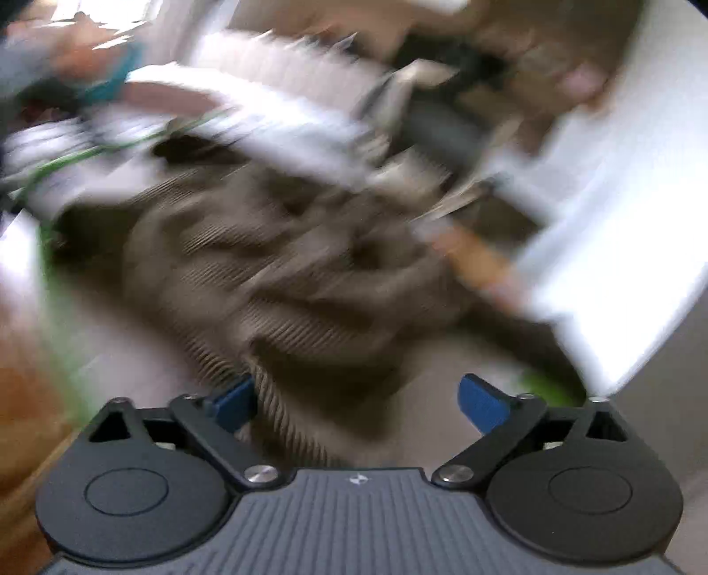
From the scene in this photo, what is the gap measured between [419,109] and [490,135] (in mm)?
285

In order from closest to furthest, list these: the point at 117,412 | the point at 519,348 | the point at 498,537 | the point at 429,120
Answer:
the point at 498,537
the point at 117,412
the point at 519,348
the point at 429,120

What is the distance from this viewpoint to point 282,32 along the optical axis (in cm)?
166.0

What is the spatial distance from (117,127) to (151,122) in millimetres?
87

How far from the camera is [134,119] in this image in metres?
0.452

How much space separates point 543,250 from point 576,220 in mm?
293

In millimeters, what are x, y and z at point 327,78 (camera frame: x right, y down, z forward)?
(-201, -1203, 1403)

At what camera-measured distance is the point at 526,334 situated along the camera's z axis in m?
0.317

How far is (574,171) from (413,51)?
116.5 centimetres

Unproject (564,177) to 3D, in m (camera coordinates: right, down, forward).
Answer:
(1.018, -0.673, 1.364)

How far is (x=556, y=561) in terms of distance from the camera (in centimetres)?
3.2

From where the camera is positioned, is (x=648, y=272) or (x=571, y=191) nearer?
(x=648, y=272)

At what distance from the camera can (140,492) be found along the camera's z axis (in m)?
0.042

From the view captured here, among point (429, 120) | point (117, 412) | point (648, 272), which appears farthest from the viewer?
point (429, 120)

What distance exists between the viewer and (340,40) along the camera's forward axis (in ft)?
5.195

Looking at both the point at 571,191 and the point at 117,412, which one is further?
the point at 571,191

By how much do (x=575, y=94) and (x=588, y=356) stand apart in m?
1.580

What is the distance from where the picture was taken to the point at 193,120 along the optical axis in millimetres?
552

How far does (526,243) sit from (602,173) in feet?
2.444

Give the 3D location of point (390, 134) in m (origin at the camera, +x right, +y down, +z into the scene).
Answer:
(0.096, -0.686, 1.168)

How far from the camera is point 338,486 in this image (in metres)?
0.054

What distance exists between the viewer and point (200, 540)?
0.036 metres

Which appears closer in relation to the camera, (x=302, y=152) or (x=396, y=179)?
(x=302, y=152)
